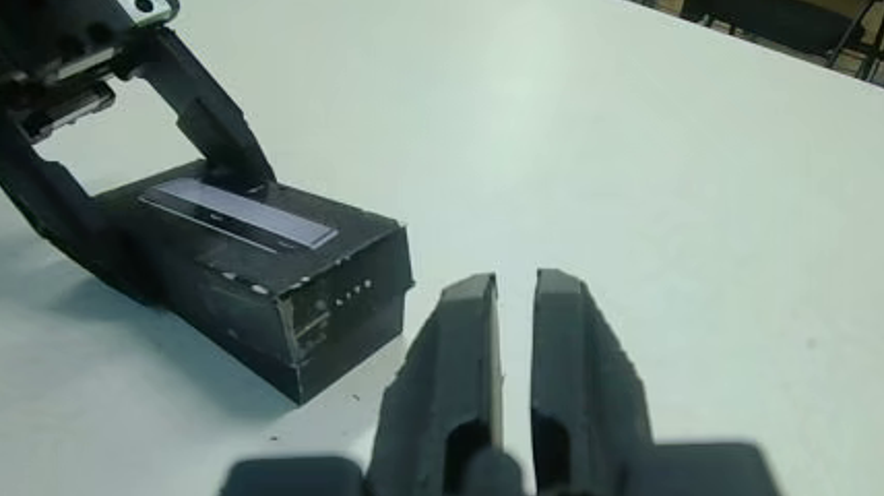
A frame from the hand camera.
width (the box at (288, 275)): 0.057 meters
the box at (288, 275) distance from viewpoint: 0.180 meters
